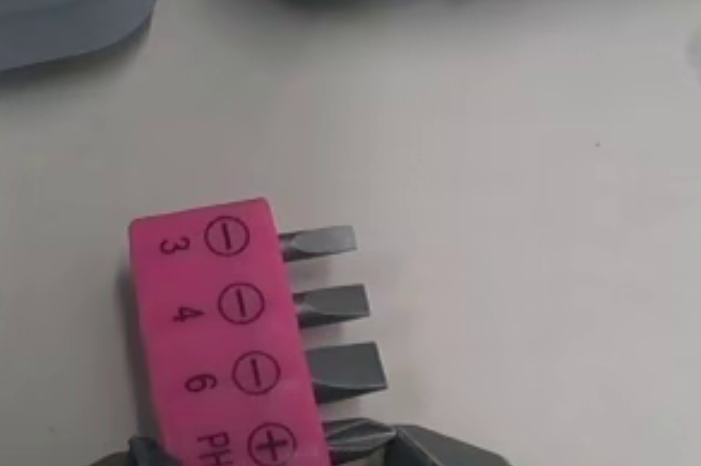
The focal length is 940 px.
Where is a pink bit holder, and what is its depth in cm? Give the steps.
Pixel: (224, 325)
Endpoints: (170, 451), (320, 419)
Size in pixels = √((320 − 170)² + (451 − 419)²) = 153 px
Real size ≈ 1.5 cm
Distance = focal length × real size / size in pixels = 940 × 1.5 / 153 = 9.2 cm
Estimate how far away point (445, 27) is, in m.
0.12
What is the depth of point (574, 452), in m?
0.10
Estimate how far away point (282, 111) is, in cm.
11.7
